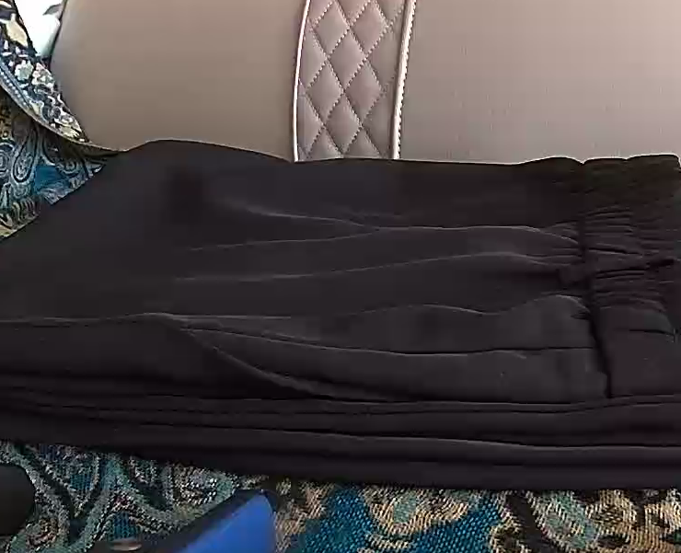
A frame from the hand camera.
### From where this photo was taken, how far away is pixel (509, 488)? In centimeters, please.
It's 15.8 cm away.

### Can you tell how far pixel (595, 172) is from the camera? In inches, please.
The depth is 11.4 in.

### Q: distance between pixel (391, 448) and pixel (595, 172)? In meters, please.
Roughly 0.186 m.

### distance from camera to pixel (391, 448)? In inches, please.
It's 6.4 in away.

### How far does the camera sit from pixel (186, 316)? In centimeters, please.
It's 19.5 cm away.

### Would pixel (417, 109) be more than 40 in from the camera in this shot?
No

